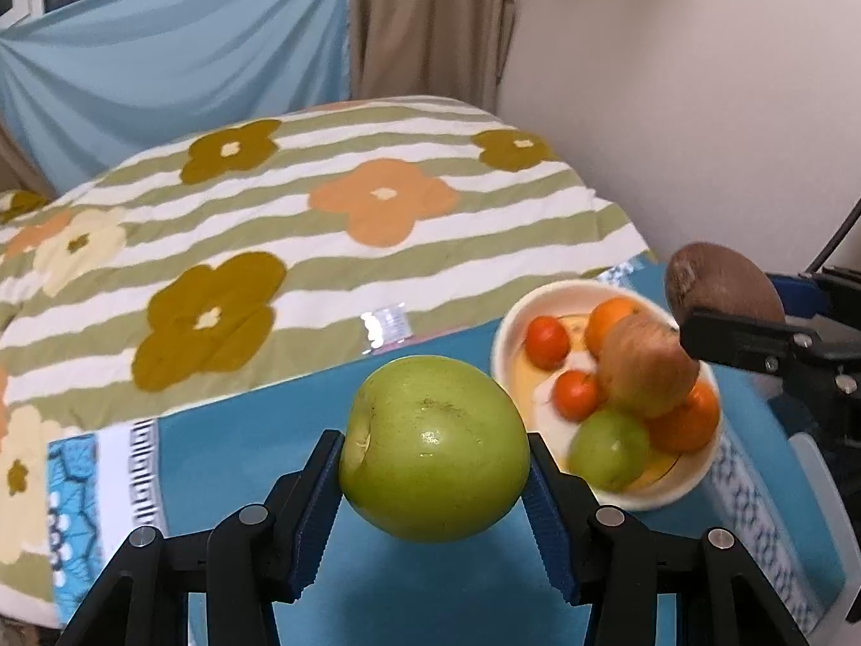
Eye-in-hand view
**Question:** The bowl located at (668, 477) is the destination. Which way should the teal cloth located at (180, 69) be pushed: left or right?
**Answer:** right

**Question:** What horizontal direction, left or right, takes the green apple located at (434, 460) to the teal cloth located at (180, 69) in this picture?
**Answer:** left

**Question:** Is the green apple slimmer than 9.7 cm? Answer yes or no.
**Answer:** Yes

